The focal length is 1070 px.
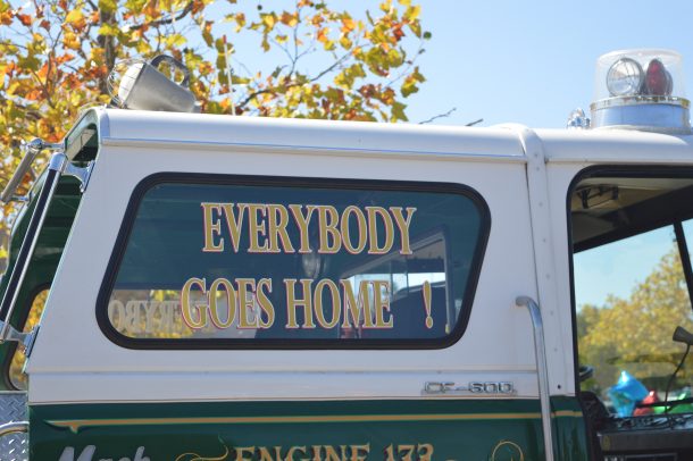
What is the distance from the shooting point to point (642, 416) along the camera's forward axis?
494cm

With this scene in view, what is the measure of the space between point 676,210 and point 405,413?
6.40 feet

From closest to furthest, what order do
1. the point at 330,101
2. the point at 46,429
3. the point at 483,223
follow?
the point at 46,429 < the point at 483,223 < the point at 330,101

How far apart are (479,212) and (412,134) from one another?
36 cm

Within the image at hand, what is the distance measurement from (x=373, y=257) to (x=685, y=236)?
1.91 meters

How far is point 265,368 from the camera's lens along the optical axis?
3379mm

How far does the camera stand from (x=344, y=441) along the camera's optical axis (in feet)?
11.1

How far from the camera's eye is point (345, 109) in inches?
365

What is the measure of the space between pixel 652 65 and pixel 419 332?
1635 mm

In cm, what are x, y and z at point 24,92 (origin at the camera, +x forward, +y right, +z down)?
(845, -254, -109)

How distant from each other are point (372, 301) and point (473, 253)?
42 centimetres

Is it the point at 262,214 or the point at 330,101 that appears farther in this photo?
the point at 330,101

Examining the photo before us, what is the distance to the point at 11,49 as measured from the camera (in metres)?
8.38

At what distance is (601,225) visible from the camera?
17.0ft

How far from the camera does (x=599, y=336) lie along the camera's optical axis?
6883 millimetres

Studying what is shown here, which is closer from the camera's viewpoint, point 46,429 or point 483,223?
point 46,429

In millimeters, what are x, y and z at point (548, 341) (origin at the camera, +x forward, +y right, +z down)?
(3641, 686, 377)

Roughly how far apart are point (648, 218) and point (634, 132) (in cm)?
90

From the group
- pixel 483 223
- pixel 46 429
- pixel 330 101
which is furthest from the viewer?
pixel 330 101

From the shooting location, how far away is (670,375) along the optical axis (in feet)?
17.3

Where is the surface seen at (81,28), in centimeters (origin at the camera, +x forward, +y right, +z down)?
(866, -214, -163)

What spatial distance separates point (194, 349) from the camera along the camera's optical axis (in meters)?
3.34

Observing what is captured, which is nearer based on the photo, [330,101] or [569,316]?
[569,316]
